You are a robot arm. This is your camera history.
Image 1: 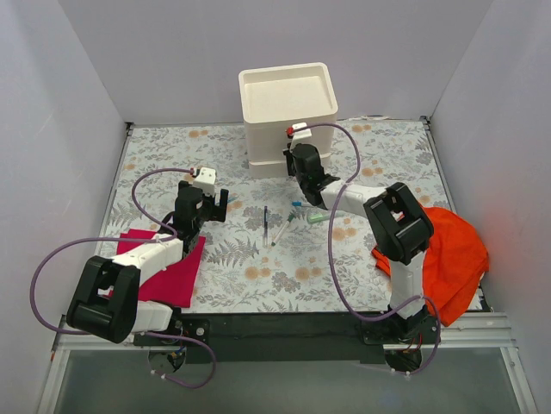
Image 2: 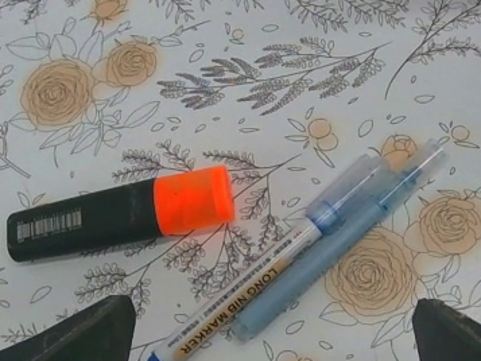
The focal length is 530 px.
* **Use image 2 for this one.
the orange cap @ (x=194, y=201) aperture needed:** 3.3 centimetres
